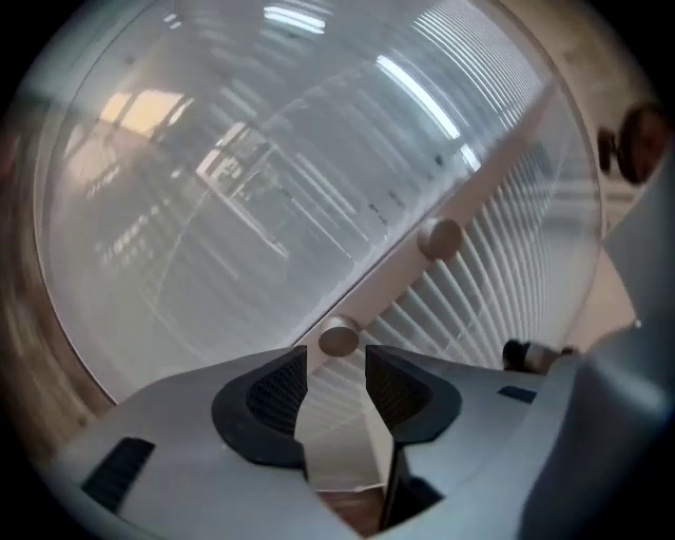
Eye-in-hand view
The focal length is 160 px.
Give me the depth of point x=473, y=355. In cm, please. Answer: That's 21.4 centimetres.
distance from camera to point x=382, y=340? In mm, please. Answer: Depth: 178 millimetres.
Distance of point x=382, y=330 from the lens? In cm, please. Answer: The camera is 17.5 centimetres from point x=382, y=330.
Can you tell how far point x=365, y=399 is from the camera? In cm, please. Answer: 20.9 centimetres or so.
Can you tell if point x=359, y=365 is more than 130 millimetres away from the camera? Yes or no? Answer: Yes.
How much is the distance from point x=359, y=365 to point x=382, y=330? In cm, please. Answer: Somewhere around 5.8 centimetres.
